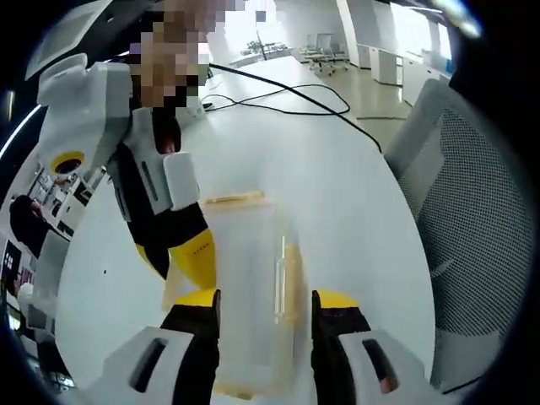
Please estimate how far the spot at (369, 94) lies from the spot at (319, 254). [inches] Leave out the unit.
121.3

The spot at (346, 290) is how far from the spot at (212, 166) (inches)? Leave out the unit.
12.8

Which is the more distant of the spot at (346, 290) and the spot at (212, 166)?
spot at (212, 166)

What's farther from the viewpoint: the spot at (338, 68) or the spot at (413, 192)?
spot at (338, 68)

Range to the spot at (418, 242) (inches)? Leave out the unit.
6.4

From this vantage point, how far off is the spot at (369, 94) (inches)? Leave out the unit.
81.1

